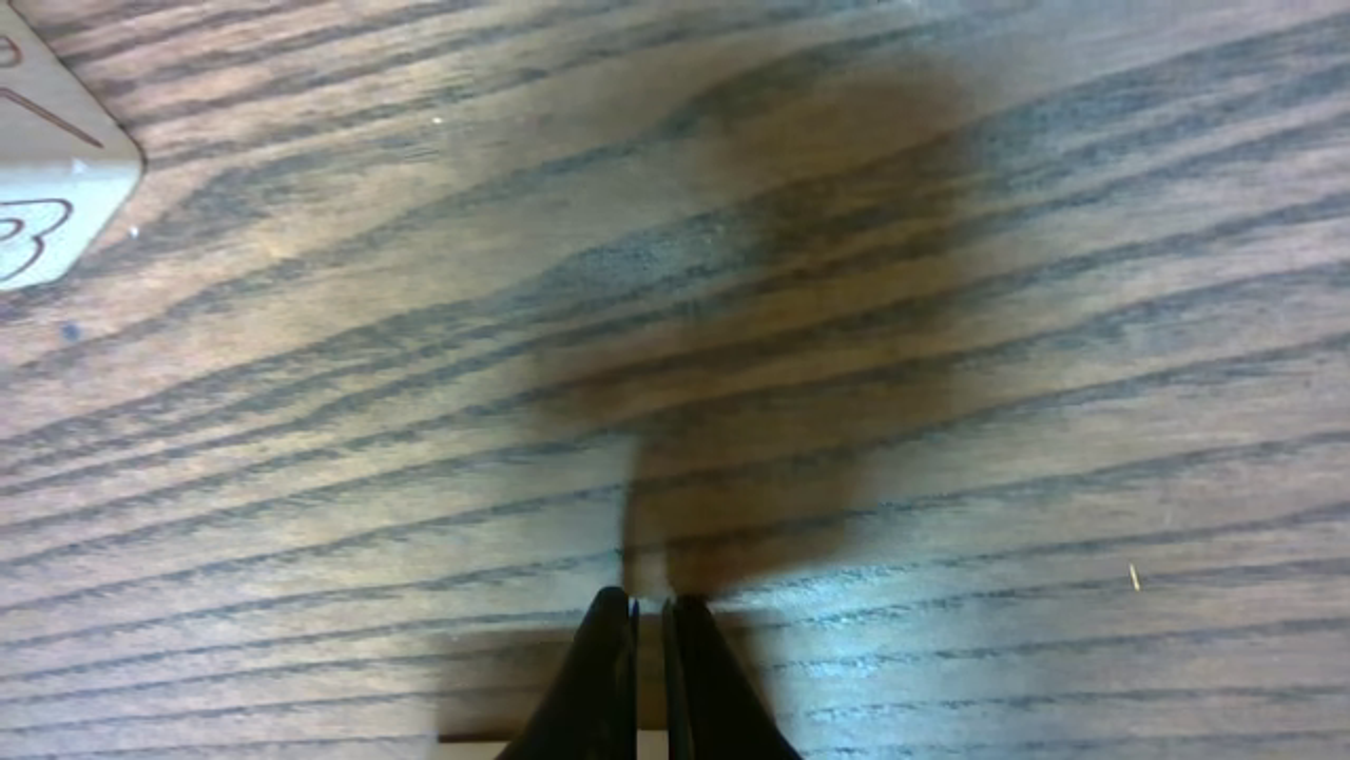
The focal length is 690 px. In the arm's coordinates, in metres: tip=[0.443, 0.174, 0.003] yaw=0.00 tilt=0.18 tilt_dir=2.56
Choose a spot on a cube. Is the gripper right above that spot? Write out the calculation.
Cube: at (72, 165)
Where the gripper would land: (675, 593)
Offset right in the picture ≈ -0.076 m
Offset up in the picture ≈ 0.061 m
Picture right, in the arm's axes = (cos(yaw), sin(yaw)) = (cos(0.00), sin(0.00)) = (1.000, 0.000)
Picture up, in the arm's axes = (-sin(yaw), cos(yaw)) = (0.000, 1.000)
Move = offset right · picture right + offset up · picture up = -0.076 · (1.000, 0.000) + 0.061 · (0.000, 1.000) = (-0.076, 0.061) m
New position = tip + move = (0.443, 0.174) + (-0.076, 0.061) = (0.367, 0.235) m
Distance to move = √((-0.076)² + 0.061²) = 0.097 m
Lined up (within 0.02 m)? 0.097 ≥ 0.02, so no
